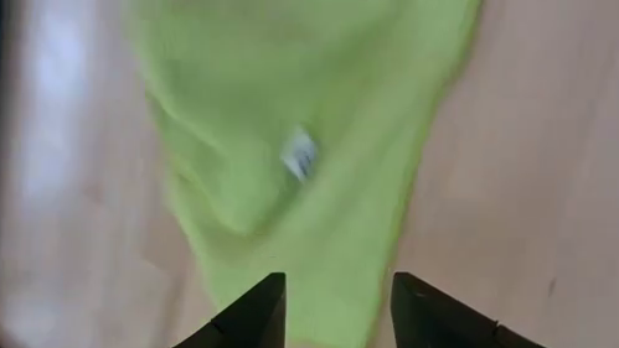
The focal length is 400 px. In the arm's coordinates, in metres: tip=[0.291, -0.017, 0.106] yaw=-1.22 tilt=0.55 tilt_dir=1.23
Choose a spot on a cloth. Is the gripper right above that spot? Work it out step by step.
Cloth: at (308, 82)
Spot straight below the gripper: (413, 262)
Gap right in the picture ≈ -0.050 m
Gap up in the picture ≈ 0.095 m
Picture right, in the arm's axes = (cos(yaw), sin(yaw)) = (cos(-1.22), sin(-1.22)) = (0.344, -0.939)
Picture up, in the arm's axes = (-sin(yaw), cos(yaw)) = (0.939, 0.344)
Move = gap right × picture right + gap up × picture up = -0.050 × (0.344, -0.939) + 0.095 × (0.939, 0.344) = (0.072, 0.080) m
Target = tip + move = (0.291, -0.017) + (0.072, 0.080) = (0.363, 0.063) m
Length of the move = √(0.072² + 0.080²) = 0.108 m
Lined up (within 0.02 m)? 0.108 ≥ 0.02, so no
